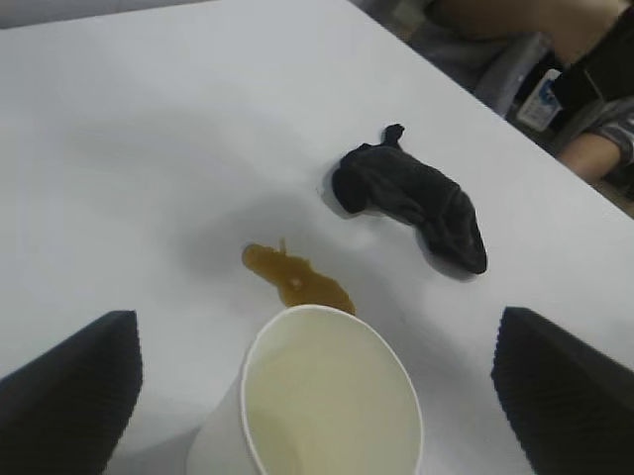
Prompt: How far does the rag at (416, 203) lie from the point of view of this shot, in m? Reply in plain English.
Response: Roughly 0.399 m.

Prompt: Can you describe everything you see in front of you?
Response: I see a white surface with a pale cup close to me, a brown patch that looks like a spill, and a dark crumpled cloth beyond it. Two dark gripper fingers show at the lower left and right edges. Past the edge of the surface, at the upper right, there are blurry dark and tan shapes.

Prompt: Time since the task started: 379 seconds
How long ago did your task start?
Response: The task started 379 seconds ago.

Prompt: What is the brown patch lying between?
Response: The brown patch is between the white cup and the dark crumpled cloth.

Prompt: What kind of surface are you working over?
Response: I am working over a smooth, plain white surface that looks like a tabletop.

